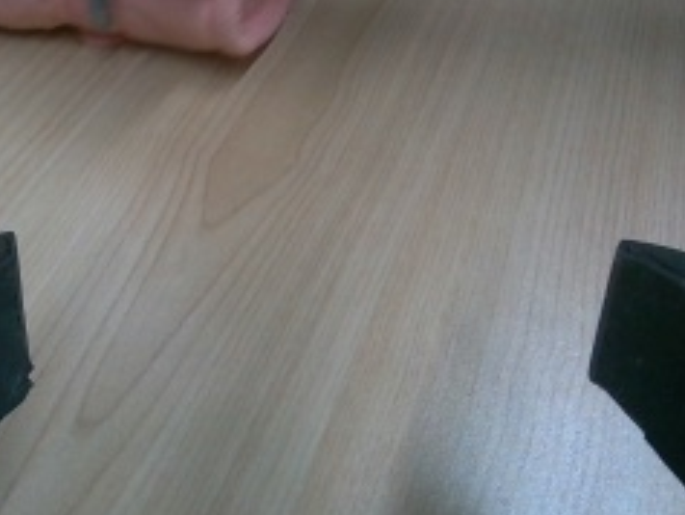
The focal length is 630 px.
### distance the point at (226, 221) and the point at (33, 452)
Measure in cm.
7.2 centimeters

### What's the depth to the point at (145, 461)? Measure in cm.
12.4 centimeters

### Depth order question: does the point at (180, 363) come after the point at (605, 186) going away from the camera?
no

### How distant is the point at (605, 186) from the point at (238, 504)? Measure in cm.
12.8 centimeters

